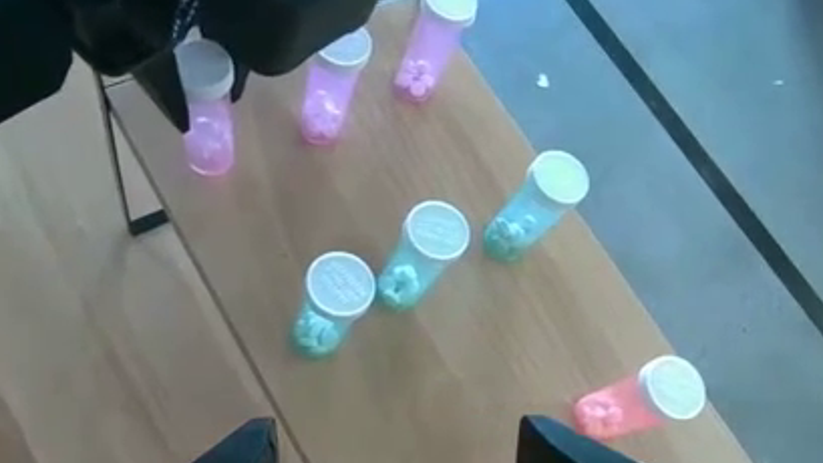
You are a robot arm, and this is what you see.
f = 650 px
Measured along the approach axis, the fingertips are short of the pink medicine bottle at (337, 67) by 21.0 centimetres.
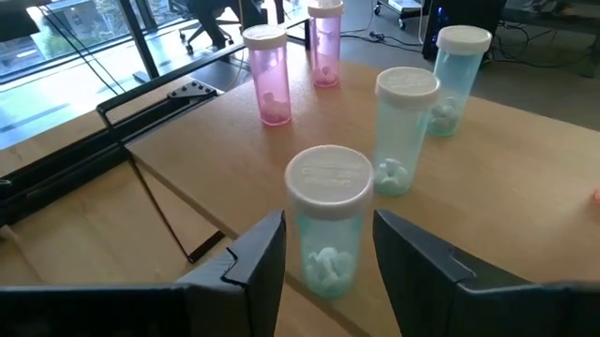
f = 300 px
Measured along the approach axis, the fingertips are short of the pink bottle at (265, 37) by 9.5 centimetres.
